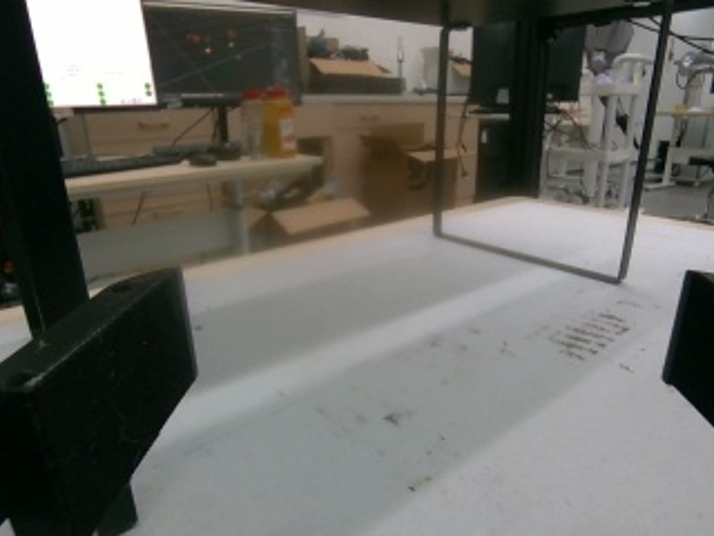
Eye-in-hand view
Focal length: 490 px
(1) Which is further off, the spot at pixel (199, 362) or the spot at pixel (541, 244)?
Solution: The spot at pixel (541, 244)
(2) Tell me the distance between the camera and the spot at pixel (273, 311). No need to be exact.
Solution: About 13 inches
(3) how much farther is the spot at pixel (344, 367) compared to the spot at pixel (353, 436)
No need to be exact.
Solution: About 2 inches
